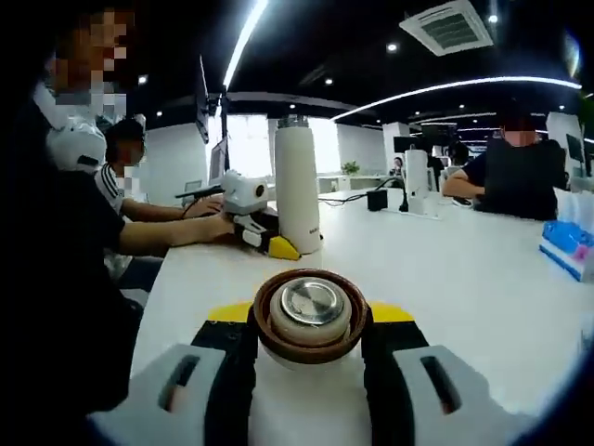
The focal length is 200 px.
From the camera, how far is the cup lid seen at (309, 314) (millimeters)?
84 mm.
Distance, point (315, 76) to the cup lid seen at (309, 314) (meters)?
The distance is about 4.288 m.
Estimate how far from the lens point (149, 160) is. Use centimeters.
Close to 318.8 cm.
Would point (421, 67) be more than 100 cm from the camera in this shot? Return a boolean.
True
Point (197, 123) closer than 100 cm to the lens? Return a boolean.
True
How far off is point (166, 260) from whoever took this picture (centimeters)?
27.4 cm from the camera.
